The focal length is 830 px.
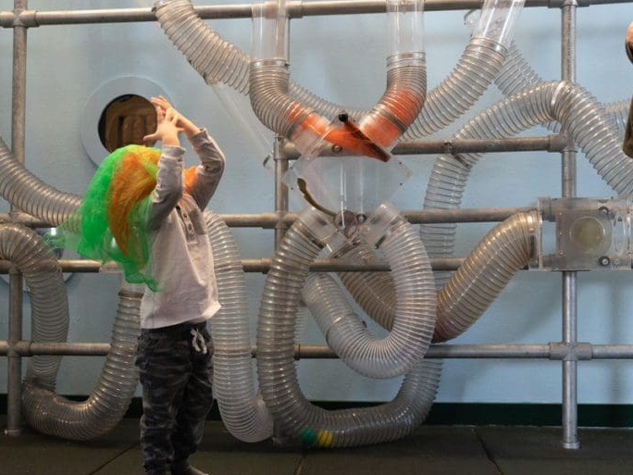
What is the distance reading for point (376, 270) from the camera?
9.22ft

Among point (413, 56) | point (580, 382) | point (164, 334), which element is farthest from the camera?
point (580, 382)

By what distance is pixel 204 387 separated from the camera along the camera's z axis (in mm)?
2297

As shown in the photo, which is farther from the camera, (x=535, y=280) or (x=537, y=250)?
(x=535, y=280)

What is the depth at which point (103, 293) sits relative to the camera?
135 inches

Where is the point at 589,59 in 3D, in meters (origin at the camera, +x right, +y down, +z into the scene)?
(1.08, -0.70, 3.35)

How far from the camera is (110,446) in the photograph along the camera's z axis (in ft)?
9.16

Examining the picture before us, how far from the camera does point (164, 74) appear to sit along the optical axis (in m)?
3.46

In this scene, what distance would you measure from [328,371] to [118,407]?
2.96 ft

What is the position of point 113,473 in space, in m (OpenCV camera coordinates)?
(-0.60, 0.70, 2.41)

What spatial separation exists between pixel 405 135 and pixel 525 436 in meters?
1.19

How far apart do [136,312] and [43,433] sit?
0.62 m

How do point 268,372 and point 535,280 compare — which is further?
point 535,280

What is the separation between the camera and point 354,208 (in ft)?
8.54

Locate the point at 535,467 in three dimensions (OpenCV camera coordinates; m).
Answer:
(0.66, 0.70, 2.53)

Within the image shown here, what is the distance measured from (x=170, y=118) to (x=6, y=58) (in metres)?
1.64

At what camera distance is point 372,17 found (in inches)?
134

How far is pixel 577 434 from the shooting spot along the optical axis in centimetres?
302

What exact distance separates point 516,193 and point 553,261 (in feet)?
2.13

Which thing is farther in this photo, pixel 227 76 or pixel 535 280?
pixel 535 280

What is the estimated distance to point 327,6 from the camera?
2885mm

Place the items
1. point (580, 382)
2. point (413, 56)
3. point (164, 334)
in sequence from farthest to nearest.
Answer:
point (580, 382)
point (413, 56)
point (164, 334)

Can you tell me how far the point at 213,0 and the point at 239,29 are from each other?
0.55 feet
